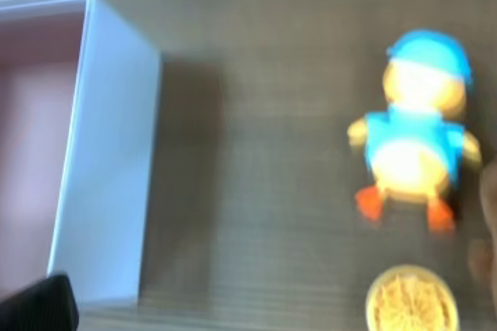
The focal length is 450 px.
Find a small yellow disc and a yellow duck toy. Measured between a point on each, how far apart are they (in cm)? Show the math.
Small yellow disc: at (411, 305), depth ≈ 25.6 cm
Yellow duck toy: at (414, 143), depth ≈ 25.9 cm
Gap in the image plane ≈ 9.3 cm
Depth gap = 25.9 − 25.6 = 0.3 cm
Total distance = √(gap in the image plane² + depth gap²) = √(9.3² + 0.3²) = 9.3 cm
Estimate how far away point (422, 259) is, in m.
0.284
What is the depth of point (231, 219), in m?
0.316
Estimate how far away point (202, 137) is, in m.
0.339
